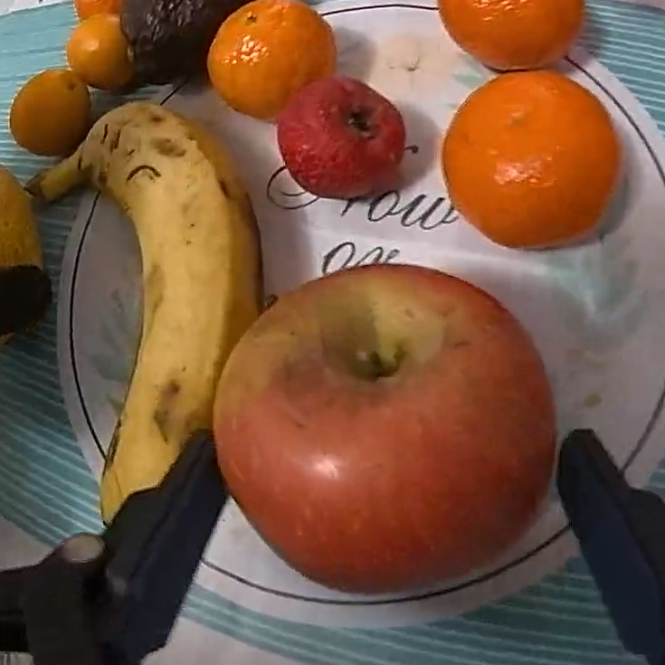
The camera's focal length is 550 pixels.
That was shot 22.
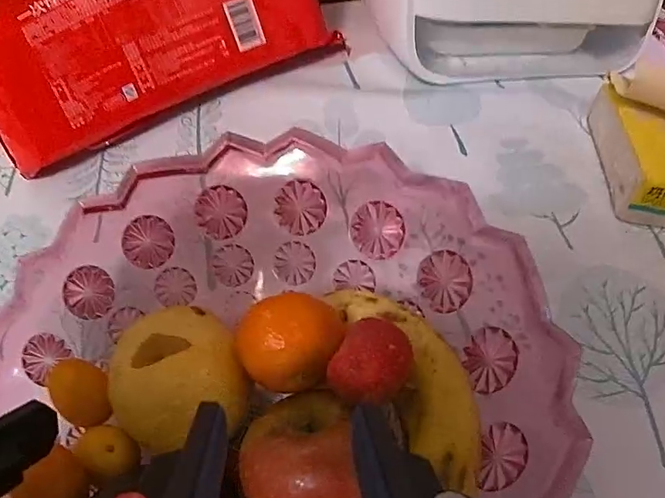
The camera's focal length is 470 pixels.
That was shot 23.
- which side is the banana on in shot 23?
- right
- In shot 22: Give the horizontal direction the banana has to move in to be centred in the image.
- right
